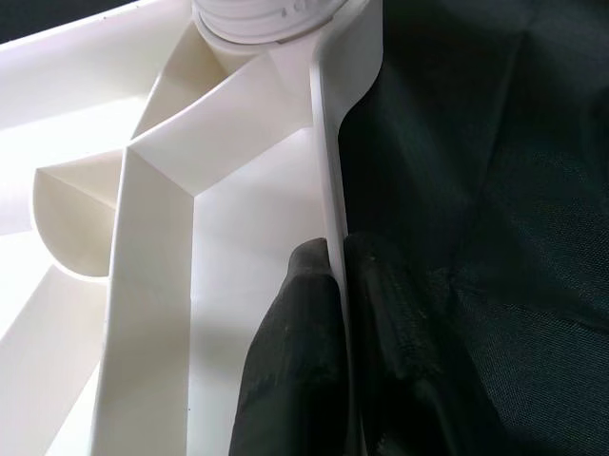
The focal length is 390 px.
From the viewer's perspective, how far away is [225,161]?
0.486 ft

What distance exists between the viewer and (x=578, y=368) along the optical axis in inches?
3.95

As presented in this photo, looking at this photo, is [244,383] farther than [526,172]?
No

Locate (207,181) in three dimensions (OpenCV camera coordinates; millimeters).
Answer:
(-40, -17, 153)

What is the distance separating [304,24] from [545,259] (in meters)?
0.100

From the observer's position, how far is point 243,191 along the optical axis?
14.8 cm

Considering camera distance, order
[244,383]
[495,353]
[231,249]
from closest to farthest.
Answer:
[244,383] < [495,353] < [231,249]

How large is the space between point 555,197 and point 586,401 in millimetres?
60

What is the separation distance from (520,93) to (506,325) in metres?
0.087

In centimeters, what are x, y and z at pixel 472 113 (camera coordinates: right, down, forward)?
(6.0, -4.2, 14.3)

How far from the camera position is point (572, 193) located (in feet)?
0.402

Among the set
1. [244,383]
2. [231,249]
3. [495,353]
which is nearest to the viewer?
[244,383]

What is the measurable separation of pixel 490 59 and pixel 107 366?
167 millimetres

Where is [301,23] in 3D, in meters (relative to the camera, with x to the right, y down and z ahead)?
(-0.002, -0.060, 0.114)

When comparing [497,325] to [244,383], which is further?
[497,325]

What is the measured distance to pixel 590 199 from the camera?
121 mm

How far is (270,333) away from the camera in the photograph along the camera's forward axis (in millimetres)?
63

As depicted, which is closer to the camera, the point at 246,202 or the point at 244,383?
the point at 244,383

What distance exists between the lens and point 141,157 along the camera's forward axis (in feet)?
0.453

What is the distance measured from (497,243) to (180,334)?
0.105m

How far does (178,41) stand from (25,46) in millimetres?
71

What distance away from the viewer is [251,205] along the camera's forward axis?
0.471 ft

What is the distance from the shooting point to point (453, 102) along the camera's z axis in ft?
0.481
